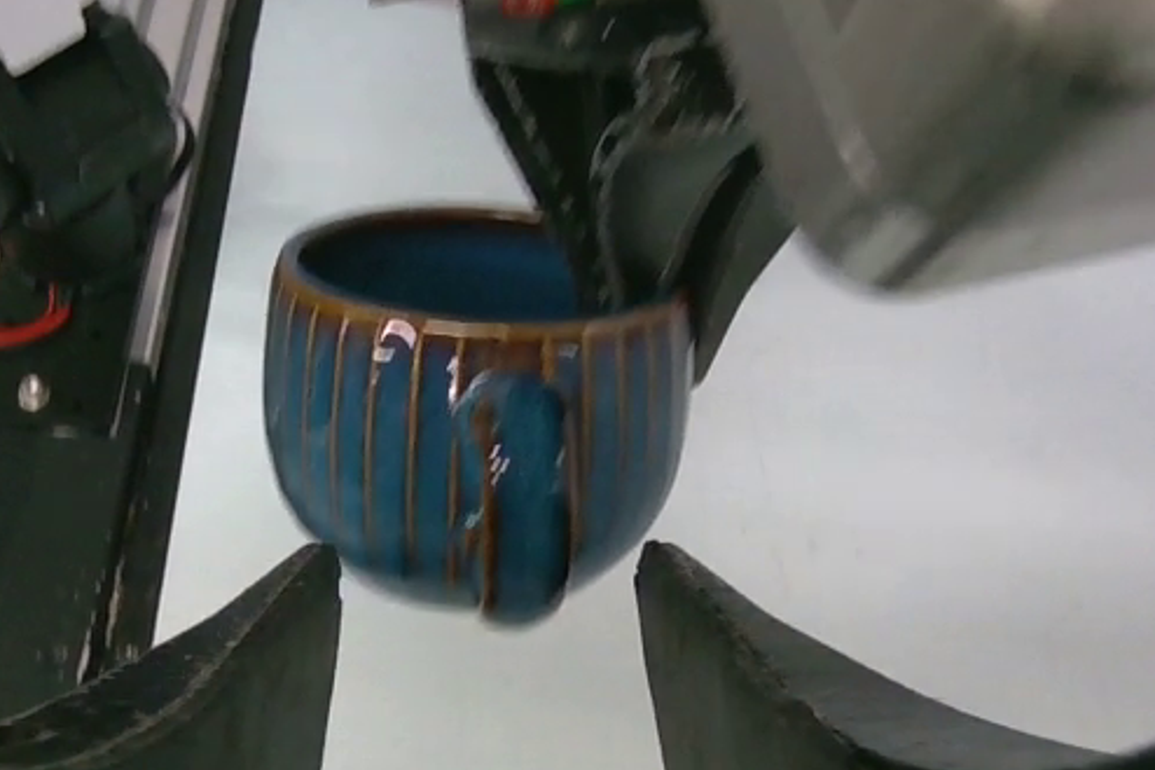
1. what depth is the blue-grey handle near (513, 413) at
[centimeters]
about 14.7 centimeters
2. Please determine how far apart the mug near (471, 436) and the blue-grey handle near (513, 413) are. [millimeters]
about 8 millimeters
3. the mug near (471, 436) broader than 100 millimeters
nope
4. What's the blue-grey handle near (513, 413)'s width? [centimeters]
about 1.7 centimeters
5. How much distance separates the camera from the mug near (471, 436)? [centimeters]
about 14.8 centimeters
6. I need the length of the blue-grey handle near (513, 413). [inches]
about 1.6 inches
